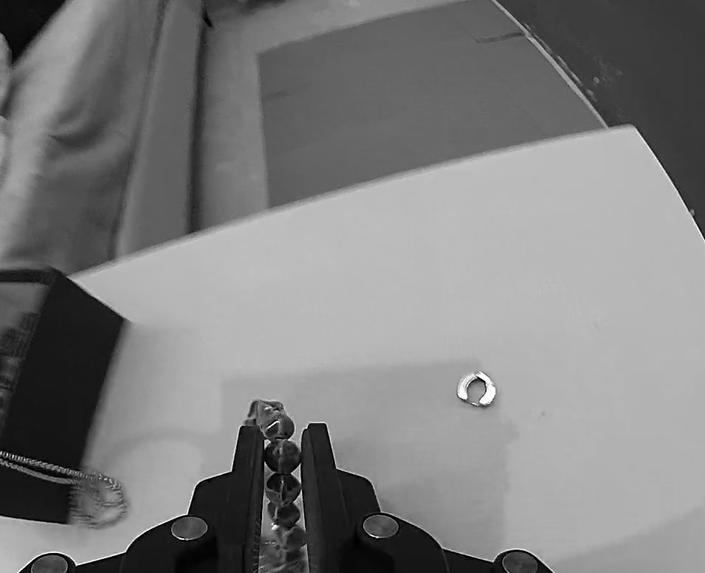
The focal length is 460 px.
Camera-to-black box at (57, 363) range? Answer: 17.8 centimeters
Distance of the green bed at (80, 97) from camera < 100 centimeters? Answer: yep
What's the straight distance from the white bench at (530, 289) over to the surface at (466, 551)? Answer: 10.6 centimeters
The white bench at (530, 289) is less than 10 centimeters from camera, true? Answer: nope
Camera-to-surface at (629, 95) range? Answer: 63.8 centimeters
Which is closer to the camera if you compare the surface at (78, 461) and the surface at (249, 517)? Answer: the surface at (249, 517)
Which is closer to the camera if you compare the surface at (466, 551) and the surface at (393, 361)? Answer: the surface at (466, 551)
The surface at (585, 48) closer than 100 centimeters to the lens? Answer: yep
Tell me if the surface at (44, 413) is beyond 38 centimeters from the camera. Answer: nope
